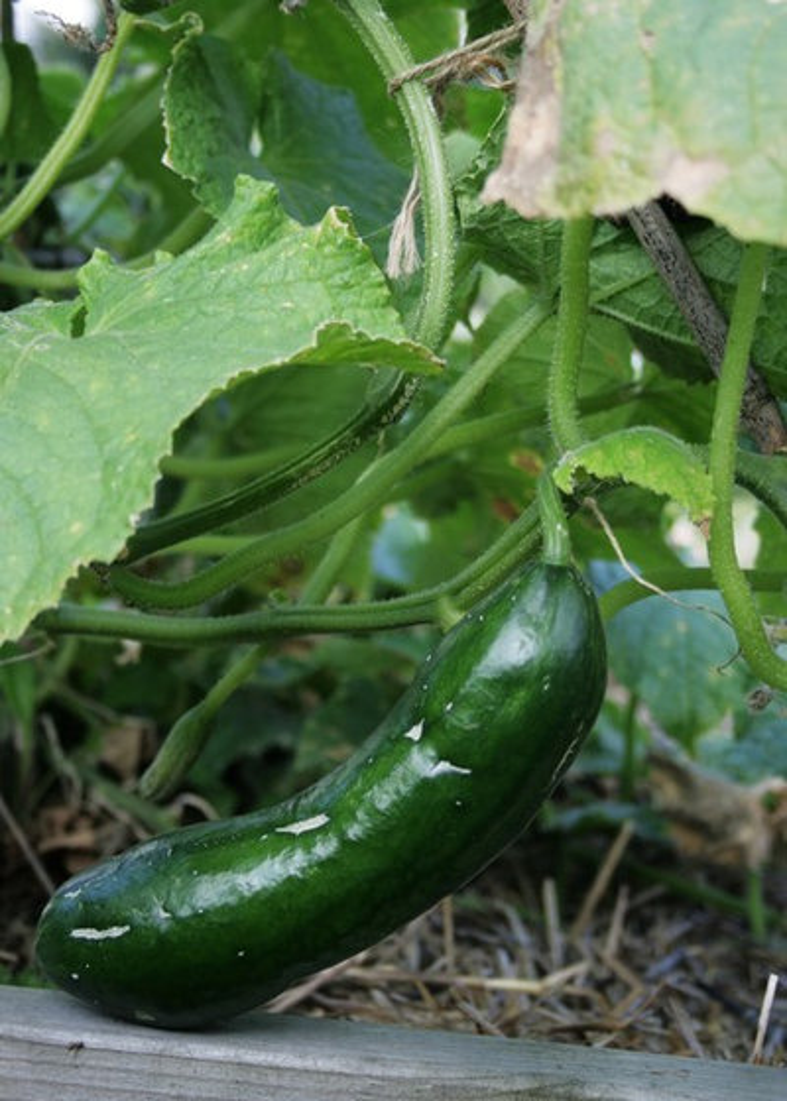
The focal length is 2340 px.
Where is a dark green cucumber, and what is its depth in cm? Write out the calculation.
Position in the image: (345, 826)
Endpoints: (93, 1003), (601, 649)
Size in pixels = sqrt((601 - 93)**2 + (1003 - 649)**2) = 619 px
Actual size ~ 17.6 cm
Depth = focal length * actual size / size in pixels = 2340 * 17.6 / 619 = 66.5 cm
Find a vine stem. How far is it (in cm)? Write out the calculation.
Position in the image: (307, 616)
Endpoints: (40, 628), (532, 553)
Size in pixels = sqrt((532 - 40)**2 + (628 - 553)**2) = 498 px
Actual size ~ 15.5 cm
Depth = focal length * actual size / size in pixels = 2340 * 15.5 / 498 = 72.8 cm
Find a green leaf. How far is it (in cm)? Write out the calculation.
Position in the image: (325, 152)
Endpoints: (266, 71), (386, 242)
Size in pixels = sqrt((386 - 266)**2 + (242 - 71)**2) = 209 px
Actual size ~ 7.9 cm
Depth = focal length * actual size / size in pixels = 2340 * 7.9 / 209 = 88.4 cm
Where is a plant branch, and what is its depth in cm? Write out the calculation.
Position in the image: (349, 498)
Endpoints: (144, 604), (545, 317)
Size in pixels = sqrt((545 - 144)**2 + (604 - 317)**2) = 493 px
Actual size ~ 15.6 cm
Depth = focal length * actual size / size in pixels = 2340 * 15.6 / 493 = 74.0 cm
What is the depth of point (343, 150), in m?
0.896
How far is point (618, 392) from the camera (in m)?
0.885
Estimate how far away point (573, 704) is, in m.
0.649
